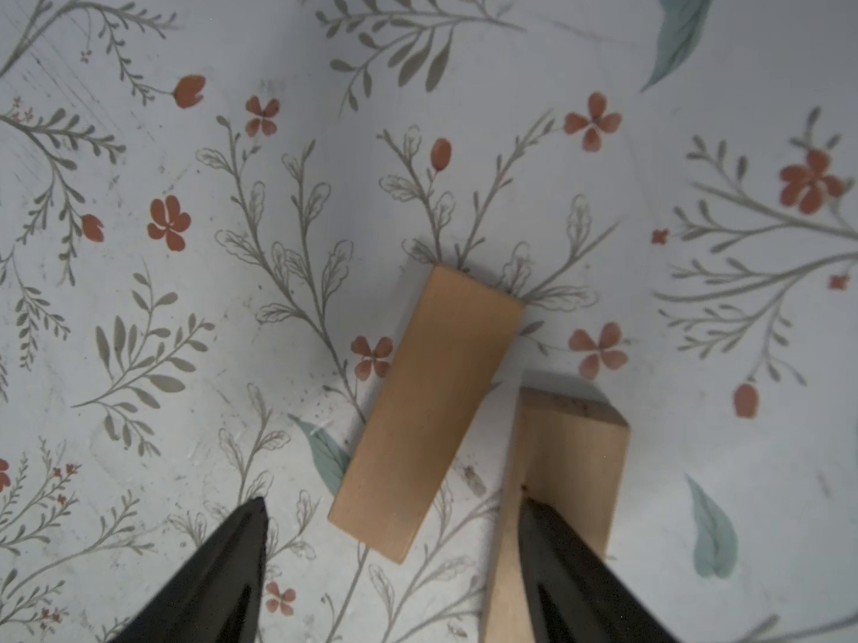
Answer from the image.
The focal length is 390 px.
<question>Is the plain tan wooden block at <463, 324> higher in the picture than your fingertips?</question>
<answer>Yes</answer>
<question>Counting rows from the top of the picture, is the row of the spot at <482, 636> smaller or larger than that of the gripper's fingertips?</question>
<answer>Larger</answer>
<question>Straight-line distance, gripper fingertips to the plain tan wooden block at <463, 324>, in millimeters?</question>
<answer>Roughly 48mm</answer>
